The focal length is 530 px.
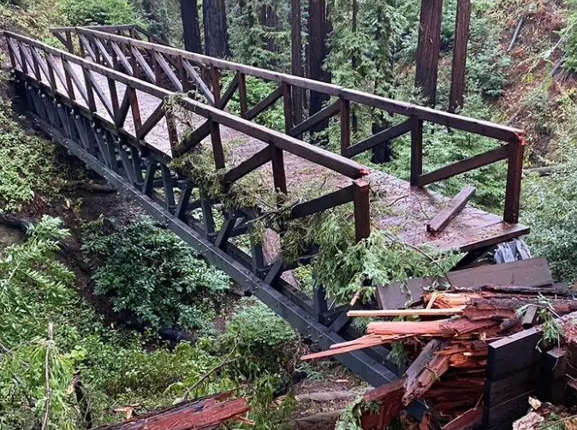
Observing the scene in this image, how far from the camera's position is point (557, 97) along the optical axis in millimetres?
16666

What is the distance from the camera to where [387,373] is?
168 inches

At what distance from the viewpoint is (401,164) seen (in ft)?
48.4

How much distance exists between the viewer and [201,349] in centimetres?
937

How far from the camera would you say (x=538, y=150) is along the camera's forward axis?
15546mm

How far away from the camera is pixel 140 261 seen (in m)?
12.9

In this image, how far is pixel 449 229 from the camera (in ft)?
16.5

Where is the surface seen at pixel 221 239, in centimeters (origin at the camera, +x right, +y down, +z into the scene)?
(-80, 31, 658)

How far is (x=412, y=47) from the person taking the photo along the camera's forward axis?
67.3 feet

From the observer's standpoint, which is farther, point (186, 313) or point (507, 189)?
point (186, 313)

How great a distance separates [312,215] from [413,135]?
1791mm

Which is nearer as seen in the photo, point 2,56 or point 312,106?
point 2,56

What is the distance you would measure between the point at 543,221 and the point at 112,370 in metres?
7.39

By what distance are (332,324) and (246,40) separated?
52.2ft

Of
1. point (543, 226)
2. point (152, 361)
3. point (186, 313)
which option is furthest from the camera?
point (186, 313)

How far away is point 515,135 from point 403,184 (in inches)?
74.8

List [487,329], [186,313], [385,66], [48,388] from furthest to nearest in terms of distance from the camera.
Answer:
[385,66] → [186,313] → [48,388] → [487,329]

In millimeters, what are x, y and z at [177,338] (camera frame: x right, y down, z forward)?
(-2427, 2759, 11885)

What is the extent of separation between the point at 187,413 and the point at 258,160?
2.56 metres

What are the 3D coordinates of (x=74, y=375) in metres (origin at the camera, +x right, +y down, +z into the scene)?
(-1.99, 1.51, 5.11)

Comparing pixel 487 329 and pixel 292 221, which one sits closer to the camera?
pixel 487 329

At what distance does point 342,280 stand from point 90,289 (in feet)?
30.1

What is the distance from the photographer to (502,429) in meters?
3.43
